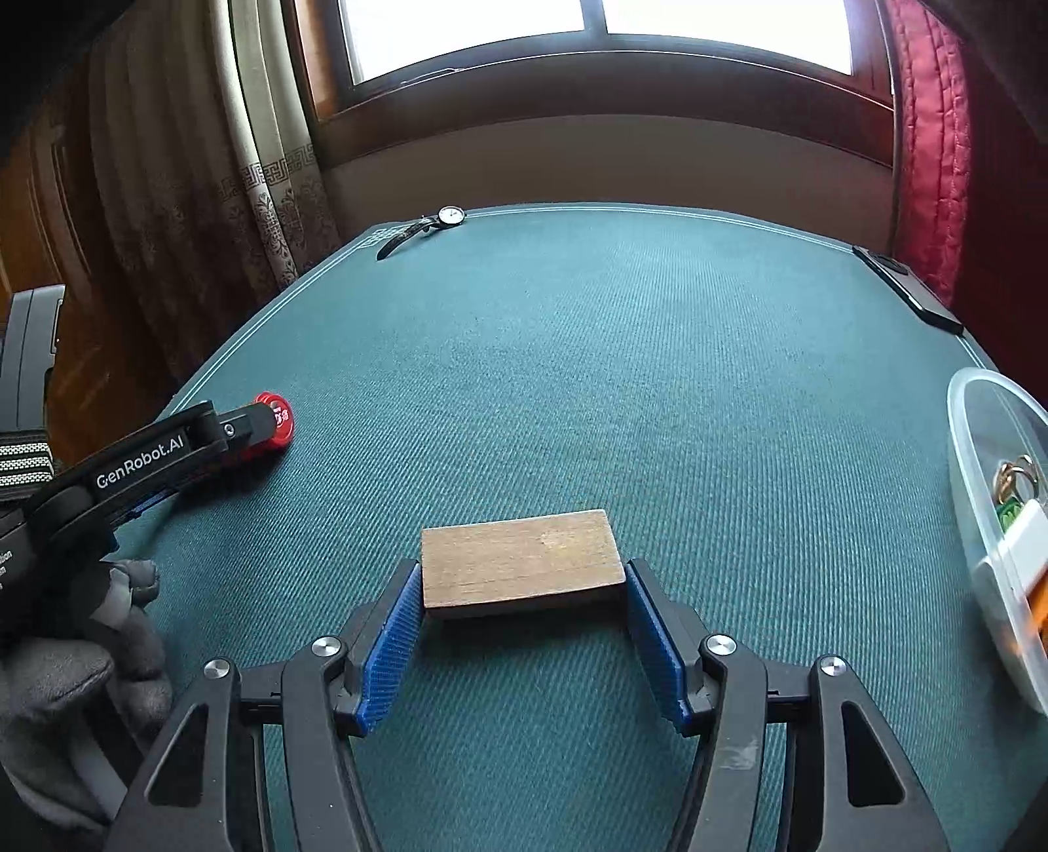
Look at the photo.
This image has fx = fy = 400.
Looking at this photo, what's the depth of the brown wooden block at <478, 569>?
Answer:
113 millimeters
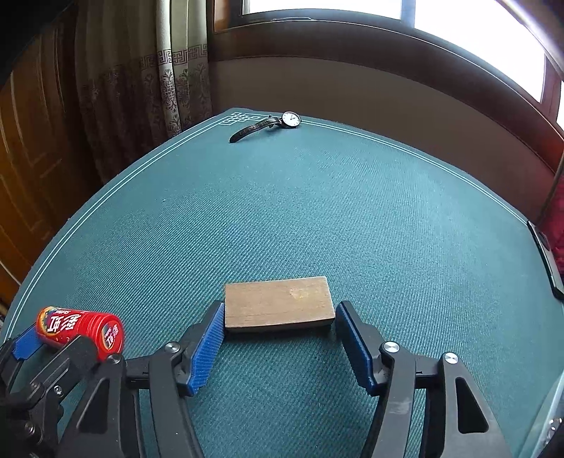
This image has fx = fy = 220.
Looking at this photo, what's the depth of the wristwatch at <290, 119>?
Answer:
306 millimeters
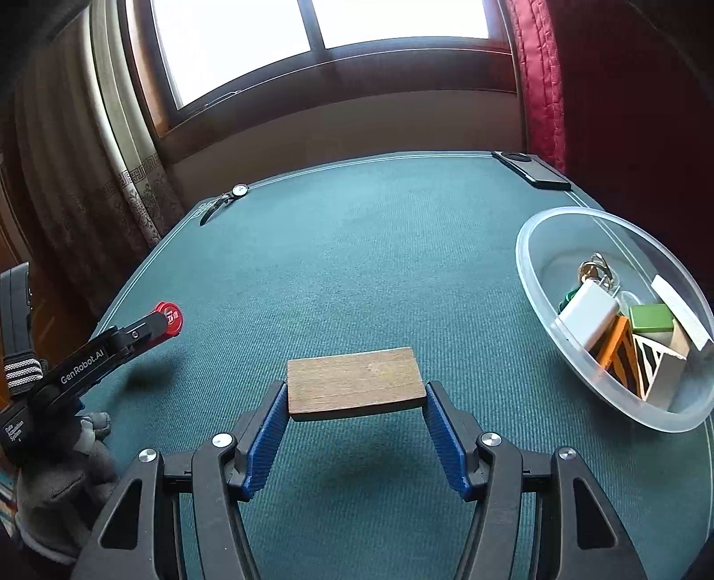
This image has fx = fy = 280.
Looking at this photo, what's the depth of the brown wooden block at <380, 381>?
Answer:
116 millimeters
